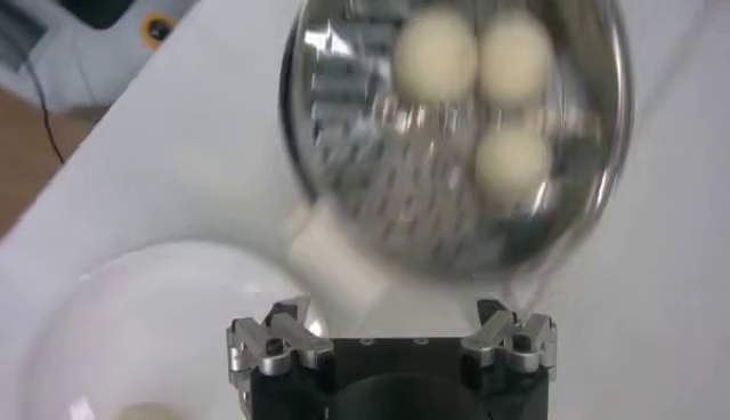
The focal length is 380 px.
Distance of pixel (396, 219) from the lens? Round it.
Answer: Approx. 34cm
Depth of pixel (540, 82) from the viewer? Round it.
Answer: Approx. 33cm
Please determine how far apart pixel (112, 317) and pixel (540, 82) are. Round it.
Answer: Approx. 49cm
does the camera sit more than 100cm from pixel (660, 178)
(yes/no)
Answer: No
